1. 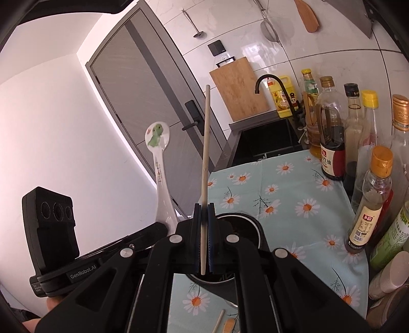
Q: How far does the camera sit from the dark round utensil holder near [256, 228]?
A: 169 millimeters
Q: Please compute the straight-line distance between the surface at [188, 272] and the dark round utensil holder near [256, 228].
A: 126 millimeters
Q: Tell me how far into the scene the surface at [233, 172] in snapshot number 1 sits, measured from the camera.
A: 596 millimeters
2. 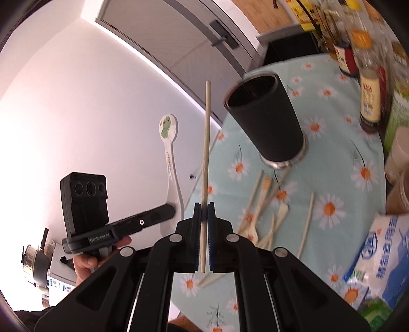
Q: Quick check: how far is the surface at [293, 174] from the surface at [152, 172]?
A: 1382 millimeters
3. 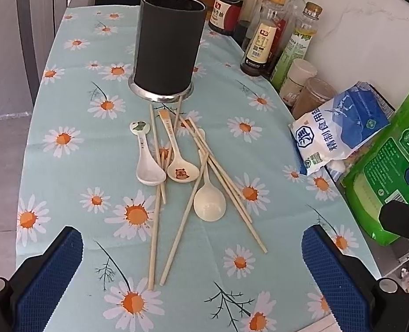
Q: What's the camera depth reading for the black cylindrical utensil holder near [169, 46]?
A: 381 millimeters
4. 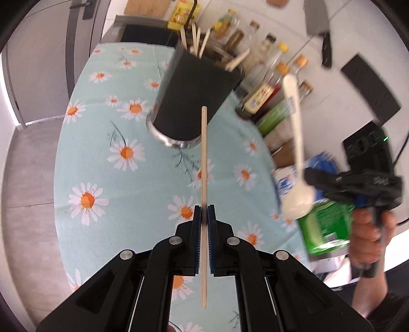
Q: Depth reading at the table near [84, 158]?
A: 192 millimeters
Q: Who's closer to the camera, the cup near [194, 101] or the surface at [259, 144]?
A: the cup near [194, 101]
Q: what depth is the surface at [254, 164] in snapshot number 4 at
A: 357 millimeters
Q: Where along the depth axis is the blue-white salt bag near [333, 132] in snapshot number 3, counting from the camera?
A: 417 millimeters
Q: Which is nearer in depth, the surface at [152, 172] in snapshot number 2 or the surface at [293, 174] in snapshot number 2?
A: the surface at [293, 174] in snapshot number 2
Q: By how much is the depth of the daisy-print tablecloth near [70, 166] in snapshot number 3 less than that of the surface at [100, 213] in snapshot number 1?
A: 791 millimeters
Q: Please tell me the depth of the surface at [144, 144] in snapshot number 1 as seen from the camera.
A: 1430 millimeters
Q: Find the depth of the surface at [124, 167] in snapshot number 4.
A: 219 millimeters
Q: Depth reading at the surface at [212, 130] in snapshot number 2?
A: 1971 millimeters
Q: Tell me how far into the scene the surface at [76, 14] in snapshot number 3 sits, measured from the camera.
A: 628 millimeters
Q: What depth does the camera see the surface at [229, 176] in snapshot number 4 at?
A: 306 millimeters
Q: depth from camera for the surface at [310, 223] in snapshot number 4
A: 322 millimeters
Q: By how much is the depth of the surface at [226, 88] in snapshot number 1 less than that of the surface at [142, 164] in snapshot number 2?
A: 534 millimeters
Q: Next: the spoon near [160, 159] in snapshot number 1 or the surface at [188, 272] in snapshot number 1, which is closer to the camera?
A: the surface at [188, 272] in snapshot number 1
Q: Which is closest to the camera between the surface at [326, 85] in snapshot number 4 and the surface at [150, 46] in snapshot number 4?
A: the surface at [326, 85] in snapshot number 4
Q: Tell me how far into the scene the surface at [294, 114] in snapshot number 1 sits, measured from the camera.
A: 708 millimeters
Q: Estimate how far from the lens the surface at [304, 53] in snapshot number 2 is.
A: 608 millimeters
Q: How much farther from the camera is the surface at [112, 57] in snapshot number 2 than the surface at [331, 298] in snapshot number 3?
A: 962 millimeters
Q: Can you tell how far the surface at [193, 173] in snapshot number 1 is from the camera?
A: 1439 millimeters
